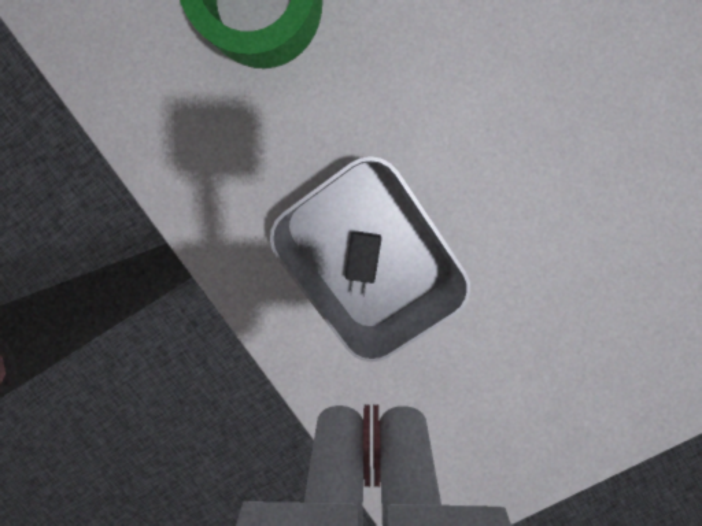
Q1. I'm wondering how far the charger located at (362, 258) is from the bin located at (402, 267).
A1. 1.8 inches.

Q2. Estimate depth: the bin located at (402, 267).
A2. 15.7 inches.

Q3. Give me the range from the camera to the charger located at (362, 258).
A3. 14.9 inches.

Q4. If you measured from the camera, would point (443, 96) or point (0, 452) be closer?
A4. Point (443, 96).

Q5. Guess how far point (228, 115) is from the lens.
A5. 14.7 inches.

Q6. When you look at this picture and think about how far things are from the camera, which would you say is nearer, point (657, 114) or point (66, 395)?
A6. Point (657, 114).

Q7. What's the as-the-crow-flies distance from point (443, 96) to point (470, 381)?
A7. 11.2 inches.

Q8. please estimate depth for point (638, 97)
A8. 14.3 inches.

